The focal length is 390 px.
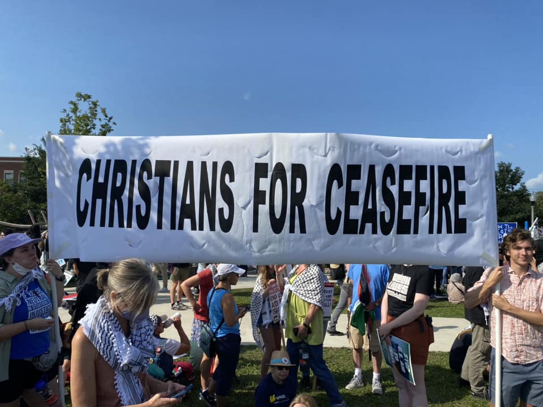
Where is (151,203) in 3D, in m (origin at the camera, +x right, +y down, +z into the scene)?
(-0.89, 0.00, 2.90)

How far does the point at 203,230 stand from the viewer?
2.87 meters

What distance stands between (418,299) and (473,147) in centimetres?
136

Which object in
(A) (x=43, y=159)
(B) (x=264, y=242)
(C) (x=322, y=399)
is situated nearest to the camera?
(B) (x=264, y=242)

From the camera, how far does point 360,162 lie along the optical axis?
2.91m

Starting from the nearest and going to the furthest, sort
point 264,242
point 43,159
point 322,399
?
point 264,242, point 322,399, point 43,159

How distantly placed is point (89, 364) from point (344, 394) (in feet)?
13.0

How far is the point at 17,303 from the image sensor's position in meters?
2.95

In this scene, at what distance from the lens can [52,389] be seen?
3471 millimetres

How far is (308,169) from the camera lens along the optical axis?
2.88m

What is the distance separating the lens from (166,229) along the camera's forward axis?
287cm

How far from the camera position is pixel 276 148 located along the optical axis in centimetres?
290

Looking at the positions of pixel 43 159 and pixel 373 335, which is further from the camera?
pixel 43 159

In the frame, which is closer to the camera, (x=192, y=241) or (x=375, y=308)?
(x=192, y=241)

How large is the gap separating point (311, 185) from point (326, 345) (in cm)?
496

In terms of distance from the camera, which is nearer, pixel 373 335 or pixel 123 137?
pixel 123 137

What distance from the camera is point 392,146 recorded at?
295 centimetres

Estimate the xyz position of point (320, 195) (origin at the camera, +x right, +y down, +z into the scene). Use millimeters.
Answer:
(363, -56, 2875)

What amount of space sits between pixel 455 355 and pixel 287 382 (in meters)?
3.05

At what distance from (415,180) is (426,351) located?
5.29 feet

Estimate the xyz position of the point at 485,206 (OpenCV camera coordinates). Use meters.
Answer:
(1.59, 0.02, 2.92)

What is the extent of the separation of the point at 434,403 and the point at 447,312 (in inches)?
225

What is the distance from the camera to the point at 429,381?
5406mm
